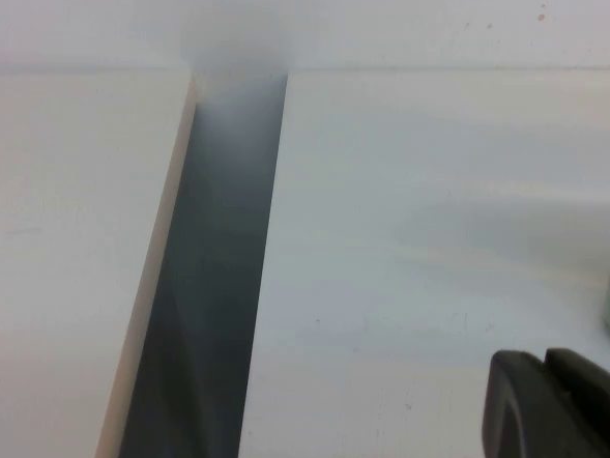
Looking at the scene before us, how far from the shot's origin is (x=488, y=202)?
1.402 feet

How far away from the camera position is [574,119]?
51.2cm

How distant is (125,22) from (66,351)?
0.356 meters

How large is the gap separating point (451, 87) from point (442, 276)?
247 mm

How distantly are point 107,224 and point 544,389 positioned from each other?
36.9 cm

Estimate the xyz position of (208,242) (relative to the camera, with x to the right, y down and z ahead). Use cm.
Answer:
(-11.2, 1.6, 72.3)

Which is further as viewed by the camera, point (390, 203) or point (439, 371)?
point (390, 203)

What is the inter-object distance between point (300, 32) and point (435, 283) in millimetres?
305

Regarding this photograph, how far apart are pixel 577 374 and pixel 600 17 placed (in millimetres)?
541

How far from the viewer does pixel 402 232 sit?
0.404 metres

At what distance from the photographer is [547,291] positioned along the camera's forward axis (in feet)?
1.182

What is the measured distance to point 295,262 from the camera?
15.12 inches

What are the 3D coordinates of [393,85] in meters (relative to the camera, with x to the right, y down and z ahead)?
(0.079, -0.129, 0.566)

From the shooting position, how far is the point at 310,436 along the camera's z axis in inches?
11.45

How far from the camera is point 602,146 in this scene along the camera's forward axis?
479mm

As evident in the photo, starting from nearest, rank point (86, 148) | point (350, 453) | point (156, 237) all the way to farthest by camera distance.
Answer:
point (350, 453)
point (156, 237)
point (86, 148)

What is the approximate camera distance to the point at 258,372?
1.049 feet

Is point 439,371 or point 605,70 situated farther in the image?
point 605,70

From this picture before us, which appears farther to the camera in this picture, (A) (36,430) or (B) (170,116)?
(B) (170,116)

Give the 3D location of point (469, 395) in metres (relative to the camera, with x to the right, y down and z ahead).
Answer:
(0.080, 0.082, 0.309)

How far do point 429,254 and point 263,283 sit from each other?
4.09 inches

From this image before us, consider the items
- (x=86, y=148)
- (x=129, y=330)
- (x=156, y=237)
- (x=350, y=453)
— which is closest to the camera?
(x=350, y=453)

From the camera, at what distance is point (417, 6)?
555mm
